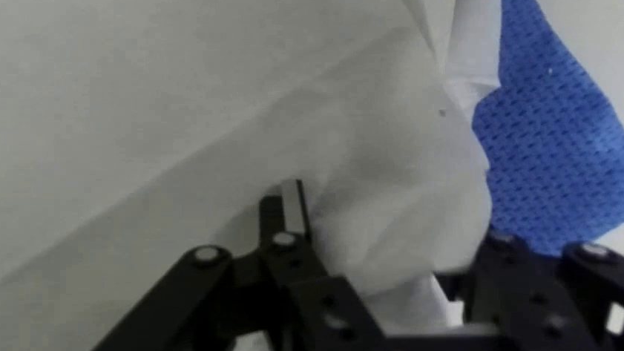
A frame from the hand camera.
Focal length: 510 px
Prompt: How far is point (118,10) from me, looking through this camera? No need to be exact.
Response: Maybe 149mm.

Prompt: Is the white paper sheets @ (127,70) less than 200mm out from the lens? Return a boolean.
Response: true

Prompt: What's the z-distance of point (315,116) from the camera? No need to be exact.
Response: That's 161mm.

